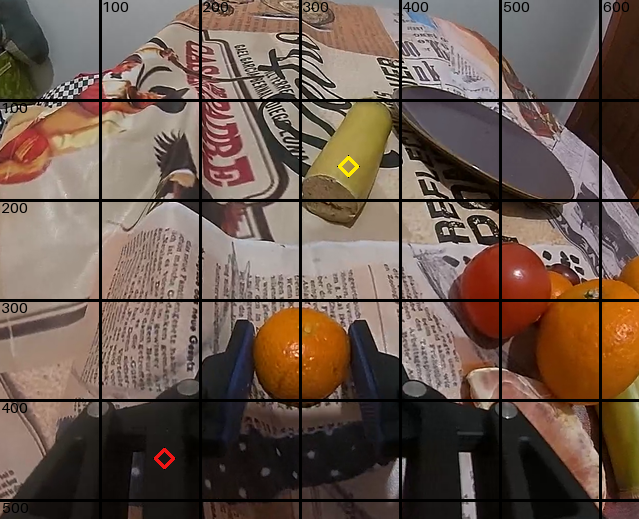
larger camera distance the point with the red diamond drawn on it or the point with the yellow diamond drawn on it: point with the yellow diamond drawn on it
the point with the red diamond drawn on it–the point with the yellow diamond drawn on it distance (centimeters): 15.6
